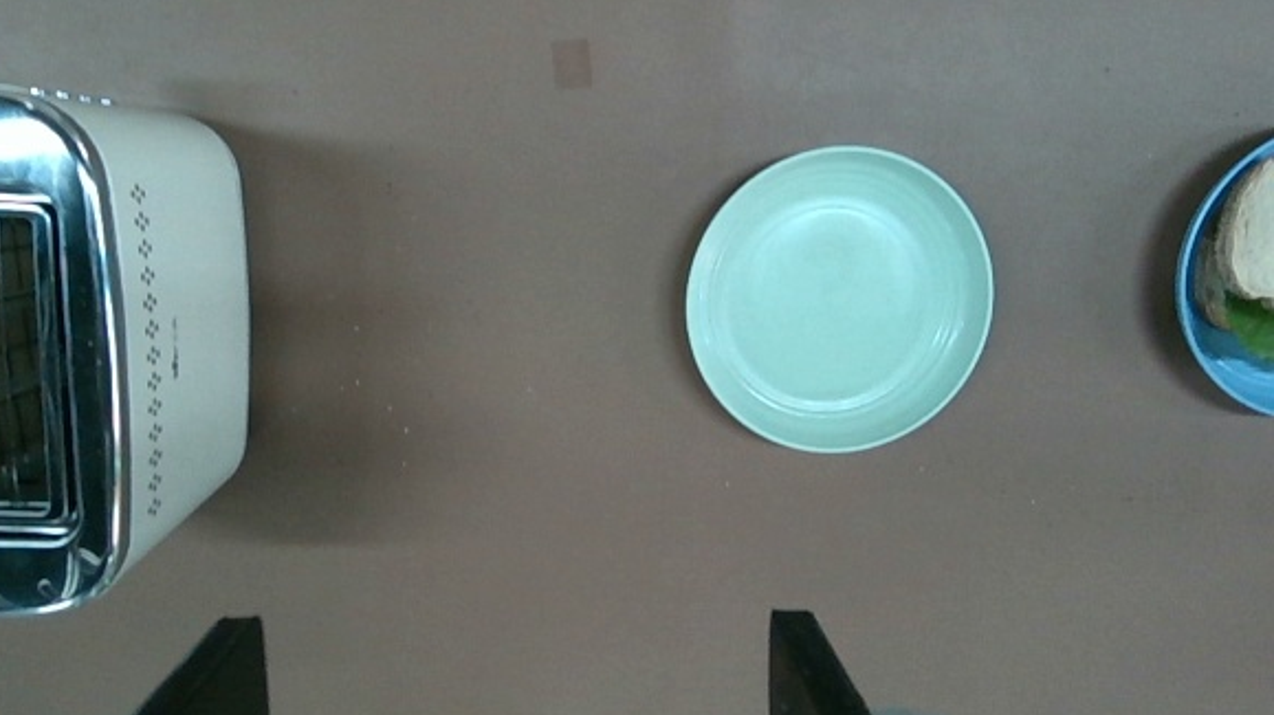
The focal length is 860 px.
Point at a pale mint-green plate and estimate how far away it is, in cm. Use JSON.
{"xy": [841, 284], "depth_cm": 55.7}
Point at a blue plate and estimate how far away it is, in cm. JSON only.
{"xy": [1213, 344], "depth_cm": 56.6}
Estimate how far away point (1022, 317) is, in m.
0.571
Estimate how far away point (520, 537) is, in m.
0.590
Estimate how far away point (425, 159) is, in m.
0.548
